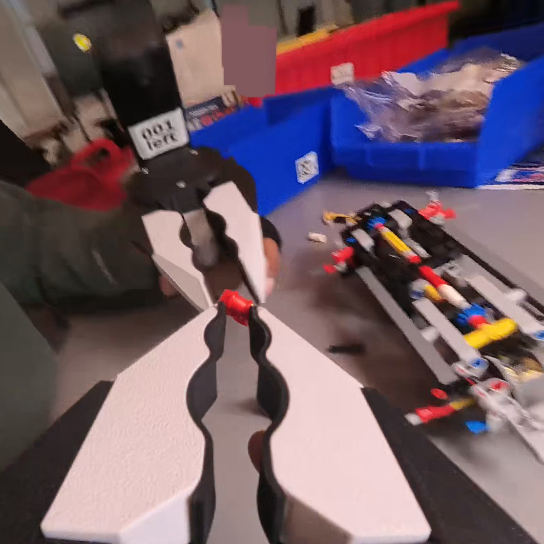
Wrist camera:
Identify the one closer to the camera: the point at (378, 379) or the point at (434, 541).
Pretty sure it's the point at (434, 541).
Give the 3D distance separating the point at (434, 541) and the point at (412, 365).
The distance is about 8.7in.
How far is the point at (18, 50) from me, looking through this camera?
Roughly 204.6in from the viewpoint.
